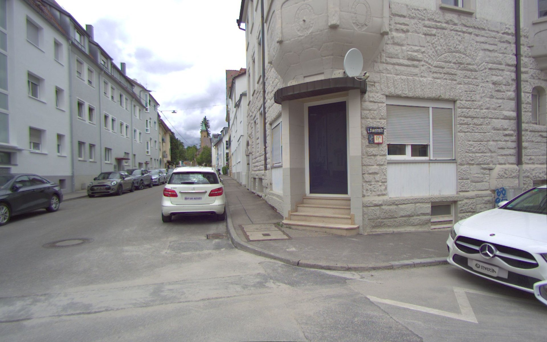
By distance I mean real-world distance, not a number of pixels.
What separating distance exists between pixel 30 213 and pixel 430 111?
13380 mm

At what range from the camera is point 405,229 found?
6842 mm

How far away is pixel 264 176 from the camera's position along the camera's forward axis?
10.7m

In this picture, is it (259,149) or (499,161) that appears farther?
(259,149)

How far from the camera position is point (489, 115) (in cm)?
780

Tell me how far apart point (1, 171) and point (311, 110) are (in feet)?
48.1

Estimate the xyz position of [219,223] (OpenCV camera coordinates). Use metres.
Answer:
(-1.57, 1.36, 7.92)

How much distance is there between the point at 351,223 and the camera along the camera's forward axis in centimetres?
630

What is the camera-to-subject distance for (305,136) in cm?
752

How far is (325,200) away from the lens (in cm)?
715

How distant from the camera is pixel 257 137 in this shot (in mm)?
13035

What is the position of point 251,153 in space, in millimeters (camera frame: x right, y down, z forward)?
(-1261, -982, 14786)

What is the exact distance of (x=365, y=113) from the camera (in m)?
6.55

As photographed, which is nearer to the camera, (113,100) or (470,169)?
(470,169)

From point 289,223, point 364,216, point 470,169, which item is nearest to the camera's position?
point 364,216

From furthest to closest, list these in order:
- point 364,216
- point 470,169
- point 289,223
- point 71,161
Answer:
point 71,161 > point 470,169 > point 289,223 > point 364,216

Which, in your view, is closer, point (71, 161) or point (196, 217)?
point (196, 217)

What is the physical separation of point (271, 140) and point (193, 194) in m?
3.73

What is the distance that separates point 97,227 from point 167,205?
1851 mm

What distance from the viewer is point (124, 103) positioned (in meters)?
30.7

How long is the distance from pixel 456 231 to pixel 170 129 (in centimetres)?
6721

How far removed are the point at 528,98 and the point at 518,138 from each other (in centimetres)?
152

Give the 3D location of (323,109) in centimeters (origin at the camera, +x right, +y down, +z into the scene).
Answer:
(126, -158, 732)
